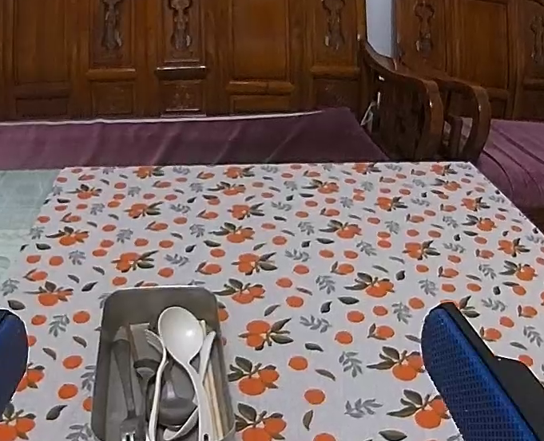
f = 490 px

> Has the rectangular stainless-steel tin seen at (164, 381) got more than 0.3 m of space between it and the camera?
yes
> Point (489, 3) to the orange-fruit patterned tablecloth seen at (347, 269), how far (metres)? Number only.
1.345
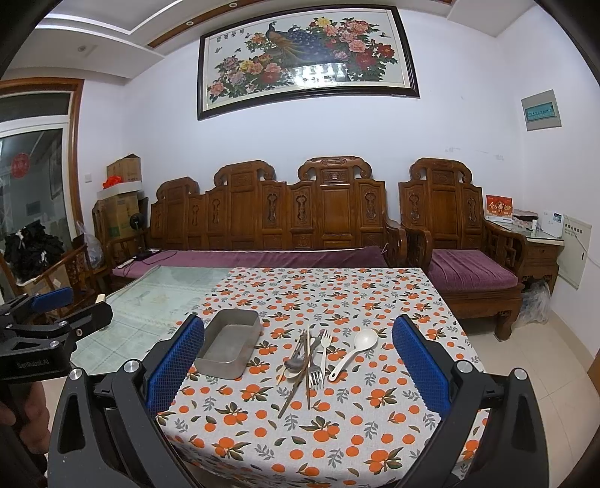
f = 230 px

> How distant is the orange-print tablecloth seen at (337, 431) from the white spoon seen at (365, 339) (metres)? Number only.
0.247
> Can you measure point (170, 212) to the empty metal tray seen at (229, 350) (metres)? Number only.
1.806
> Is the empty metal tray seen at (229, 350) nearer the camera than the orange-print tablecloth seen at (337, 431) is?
no
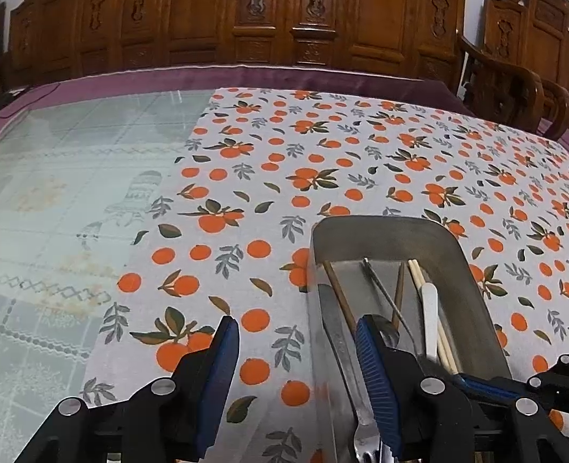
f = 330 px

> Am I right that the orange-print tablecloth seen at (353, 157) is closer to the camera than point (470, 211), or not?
no
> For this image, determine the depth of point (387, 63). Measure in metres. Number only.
1.089
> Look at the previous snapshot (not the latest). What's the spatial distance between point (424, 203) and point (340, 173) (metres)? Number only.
0.640
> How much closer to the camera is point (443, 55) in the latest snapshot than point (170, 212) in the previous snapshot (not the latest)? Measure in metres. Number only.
0.833
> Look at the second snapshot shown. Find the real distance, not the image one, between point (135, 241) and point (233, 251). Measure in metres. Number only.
1.040
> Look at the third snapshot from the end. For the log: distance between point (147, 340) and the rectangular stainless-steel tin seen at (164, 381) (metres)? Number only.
0.069
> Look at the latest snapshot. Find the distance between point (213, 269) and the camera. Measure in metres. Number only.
0.278
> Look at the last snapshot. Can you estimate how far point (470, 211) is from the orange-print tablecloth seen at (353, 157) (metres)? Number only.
0.169
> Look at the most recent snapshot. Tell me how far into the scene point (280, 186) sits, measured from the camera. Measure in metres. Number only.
0.367
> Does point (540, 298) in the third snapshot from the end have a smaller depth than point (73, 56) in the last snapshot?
yes
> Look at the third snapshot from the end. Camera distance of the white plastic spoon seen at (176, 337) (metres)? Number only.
0.503
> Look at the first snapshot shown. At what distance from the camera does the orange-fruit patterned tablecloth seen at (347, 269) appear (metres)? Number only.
0.669
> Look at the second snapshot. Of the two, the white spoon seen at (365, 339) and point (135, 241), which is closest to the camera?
white spoon seen at (365, 339)
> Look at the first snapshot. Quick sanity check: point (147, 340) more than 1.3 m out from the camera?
no
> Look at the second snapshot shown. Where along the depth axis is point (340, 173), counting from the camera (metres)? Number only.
1.540
